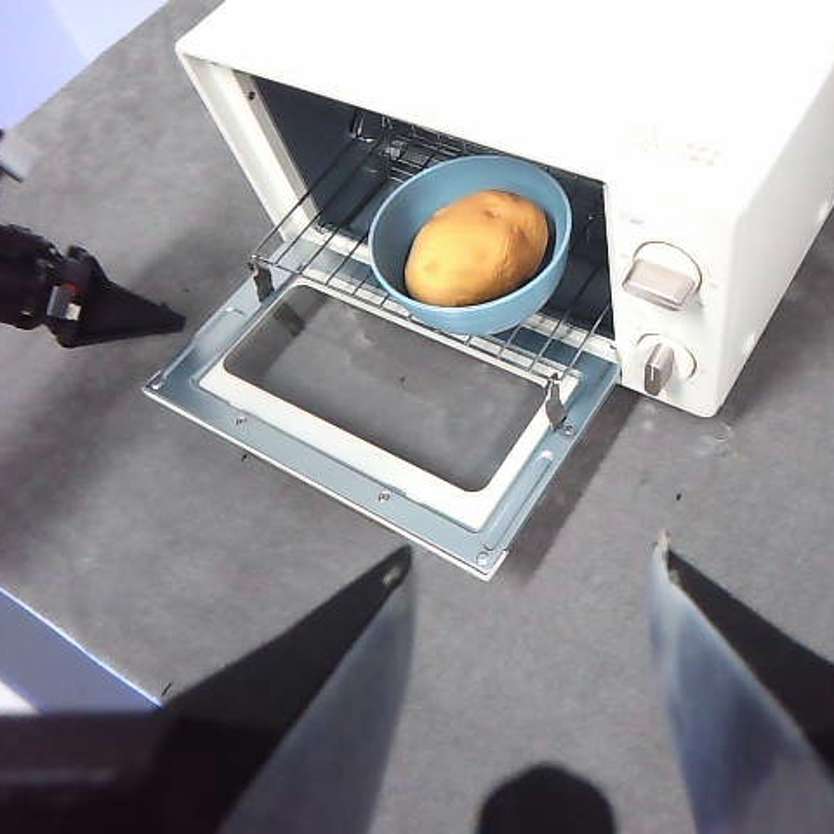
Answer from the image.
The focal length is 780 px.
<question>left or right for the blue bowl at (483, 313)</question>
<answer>Confirmed: left.</answer>
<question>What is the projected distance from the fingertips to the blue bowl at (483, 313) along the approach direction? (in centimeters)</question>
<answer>Close to 30.9 cm.</answer>
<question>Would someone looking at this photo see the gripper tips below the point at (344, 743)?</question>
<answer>No.</answer>
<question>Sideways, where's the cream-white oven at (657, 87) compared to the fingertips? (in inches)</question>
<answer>2.4 in to the right or so.</answer>
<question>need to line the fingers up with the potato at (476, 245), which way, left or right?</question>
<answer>Left, no doubt.</answer>
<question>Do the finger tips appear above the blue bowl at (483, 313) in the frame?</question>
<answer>No.</answer>
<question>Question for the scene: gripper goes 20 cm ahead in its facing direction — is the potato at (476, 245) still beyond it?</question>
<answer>yes</answer>
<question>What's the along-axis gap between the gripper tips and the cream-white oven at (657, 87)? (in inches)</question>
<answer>Roughly 11.9 in.</answer>
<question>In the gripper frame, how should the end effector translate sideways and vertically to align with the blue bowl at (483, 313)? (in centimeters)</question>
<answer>It's 2.7 cm to the left and 3.2 cm down.</answer>
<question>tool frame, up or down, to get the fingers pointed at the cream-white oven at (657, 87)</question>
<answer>It's up.</answer>
